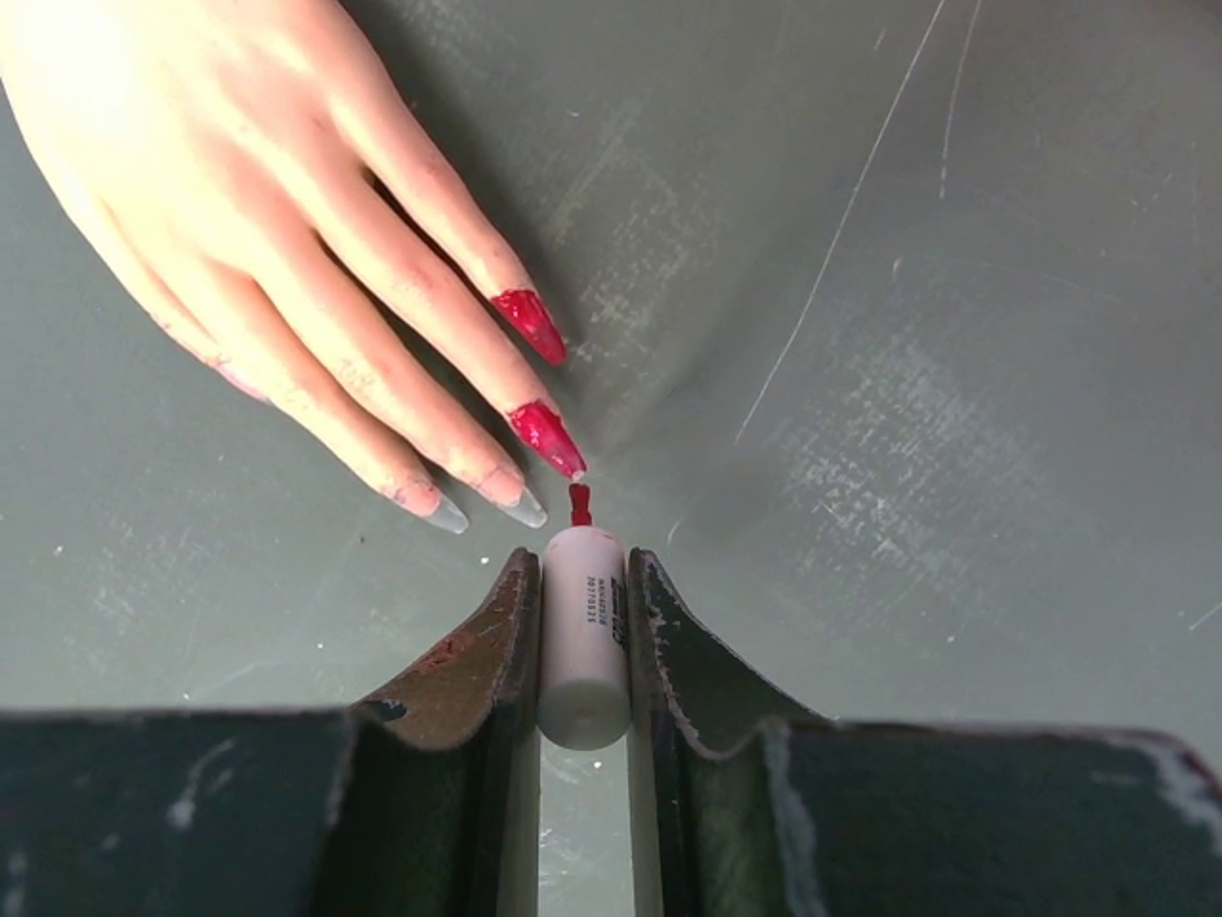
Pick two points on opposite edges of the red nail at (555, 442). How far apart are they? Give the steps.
Actual size ≈ 2.3 cm
Edge pixels: (519, 406), (584, 471)
Size in pixels = √((584 - 519)² + (471 - 406)²) = 92 px
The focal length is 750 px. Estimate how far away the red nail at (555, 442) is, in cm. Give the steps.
Distance = focal length × actual size / size in pixels = 750 × 2.3 / 92 = 18.7 cm
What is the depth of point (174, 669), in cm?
24.4
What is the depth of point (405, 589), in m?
0.22
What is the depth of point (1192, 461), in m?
0.17
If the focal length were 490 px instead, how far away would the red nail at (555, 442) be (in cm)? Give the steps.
Distance = focal length × actual size / size in pixels = 490 × 2.3 / 92 = 12.2 cm
